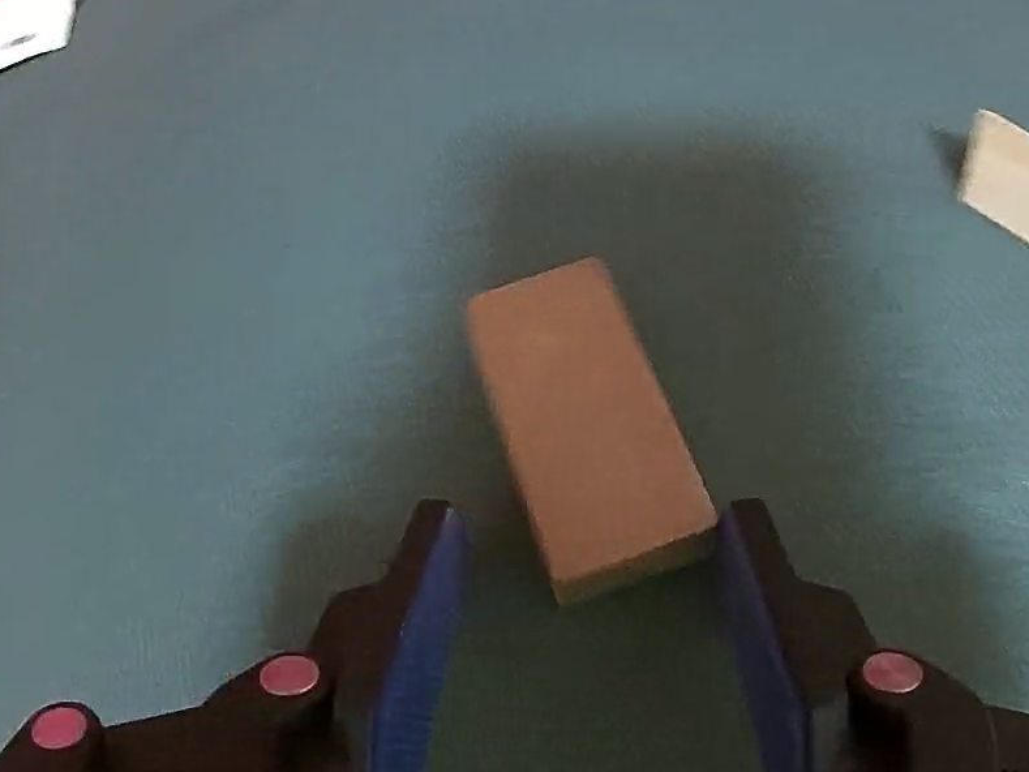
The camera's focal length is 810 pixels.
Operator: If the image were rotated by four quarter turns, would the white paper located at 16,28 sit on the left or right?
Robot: left
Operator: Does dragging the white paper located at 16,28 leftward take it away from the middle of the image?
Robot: yes
